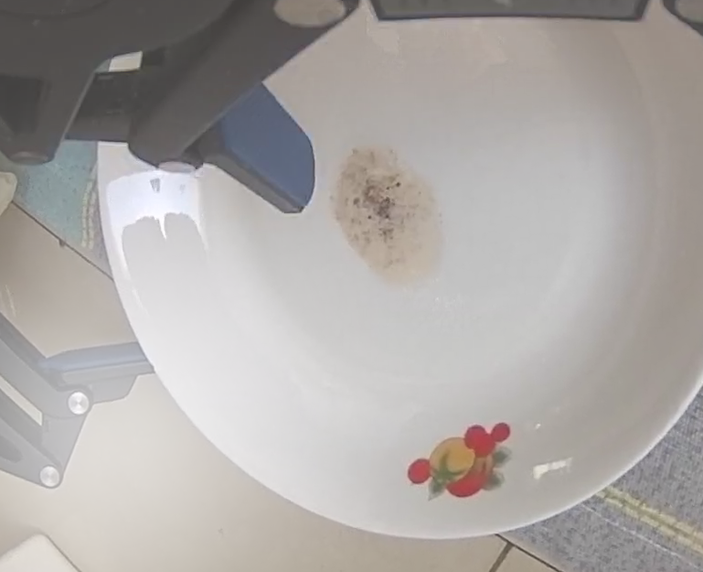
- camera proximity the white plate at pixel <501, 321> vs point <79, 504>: white plate at pixel <501, 321>
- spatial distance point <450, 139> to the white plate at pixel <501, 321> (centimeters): 4.8
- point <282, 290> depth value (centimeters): 19.8
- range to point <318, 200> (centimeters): 19.1
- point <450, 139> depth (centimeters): 16.8
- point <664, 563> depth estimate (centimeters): 16.6
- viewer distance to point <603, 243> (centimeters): 14.8
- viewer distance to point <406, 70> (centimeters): 17.0
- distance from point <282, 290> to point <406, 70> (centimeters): 7.1
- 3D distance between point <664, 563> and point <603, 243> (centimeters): 9.5
